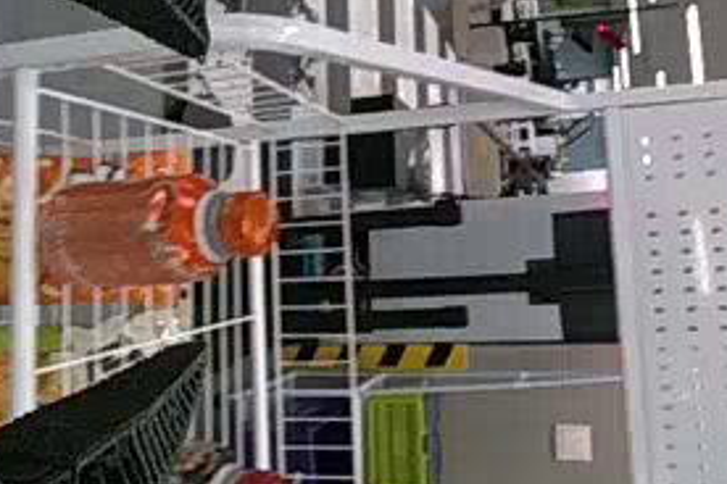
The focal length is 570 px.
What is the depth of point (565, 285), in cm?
134.8
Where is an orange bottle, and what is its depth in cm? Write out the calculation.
Position in the image: (148, 232)
Edge pixels: (42, 239), (278, 222)
Span in pixels = √((278 − 42)² + (239 − 222)²) = 237 px
Real span ≈ 13.6 cm
Depth = focal length × real span / span in pixels = 570 × 13.6 / 237 = 32.7 cm
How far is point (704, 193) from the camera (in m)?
0.474
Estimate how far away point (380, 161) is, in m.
2.104
